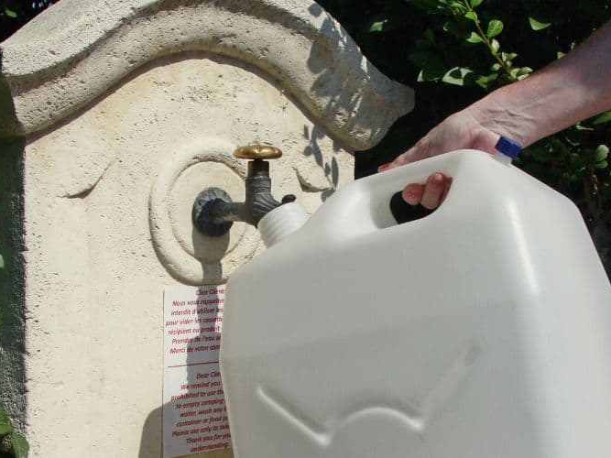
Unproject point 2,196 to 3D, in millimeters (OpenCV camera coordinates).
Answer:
(-479, -51, 1319)

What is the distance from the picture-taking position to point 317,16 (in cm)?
157

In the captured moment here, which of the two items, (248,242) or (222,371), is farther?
(248,242)

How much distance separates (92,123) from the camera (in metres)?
1.35

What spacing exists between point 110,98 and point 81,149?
0.34 ft

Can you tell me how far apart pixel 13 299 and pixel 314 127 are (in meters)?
0.70

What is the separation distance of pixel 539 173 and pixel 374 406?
3.78ft

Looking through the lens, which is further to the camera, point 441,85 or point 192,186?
point 441,85

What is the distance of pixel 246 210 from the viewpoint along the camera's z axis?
1.41m

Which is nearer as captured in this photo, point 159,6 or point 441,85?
point 159,6

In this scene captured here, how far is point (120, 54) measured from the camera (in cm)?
134

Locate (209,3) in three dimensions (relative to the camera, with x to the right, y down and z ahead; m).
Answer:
(-0.17, -0.39, 1.45)

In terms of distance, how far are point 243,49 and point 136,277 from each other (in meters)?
0.46

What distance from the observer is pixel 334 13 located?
2.28m

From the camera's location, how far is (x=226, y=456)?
60.7 inches

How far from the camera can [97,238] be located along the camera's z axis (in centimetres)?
135

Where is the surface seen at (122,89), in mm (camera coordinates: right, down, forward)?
(-306, -233, 1394)

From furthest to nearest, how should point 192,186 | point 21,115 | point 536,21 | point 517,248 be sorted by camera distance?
point 536,21 > point 192,186 > point 21,115 > point 517,248

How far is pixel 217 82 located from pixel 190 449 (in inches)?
26.2

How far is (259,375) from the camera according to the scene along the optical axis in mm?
1211

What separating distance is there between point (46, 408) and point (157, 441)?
0.23 m

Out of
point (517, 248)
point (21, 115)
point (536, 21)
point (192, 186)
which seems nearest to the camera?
point (517, 248)

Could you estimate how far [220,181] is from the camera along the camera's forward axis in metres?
1.53
